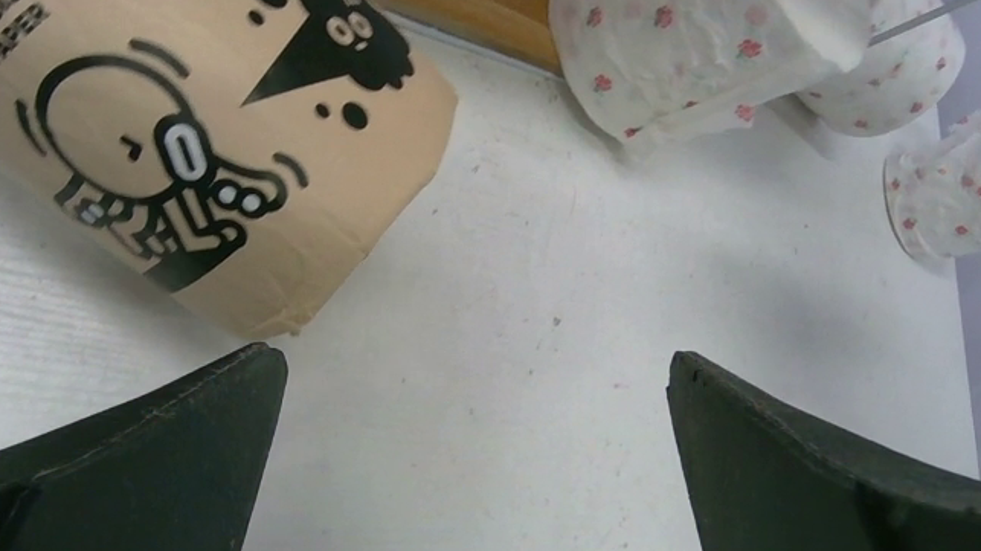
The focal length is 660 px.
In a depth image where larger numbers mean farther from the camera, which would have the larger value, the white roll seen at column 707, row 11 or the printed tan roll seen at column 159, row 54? the white roll
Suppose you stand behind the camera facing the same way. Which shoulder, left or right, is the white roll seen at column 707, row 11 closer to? right
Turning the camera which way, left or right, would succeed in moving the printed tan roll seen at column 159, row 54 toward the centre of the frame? left
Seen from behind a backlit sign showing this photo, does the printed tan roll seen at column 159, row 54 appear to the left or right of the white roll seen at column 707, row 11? right
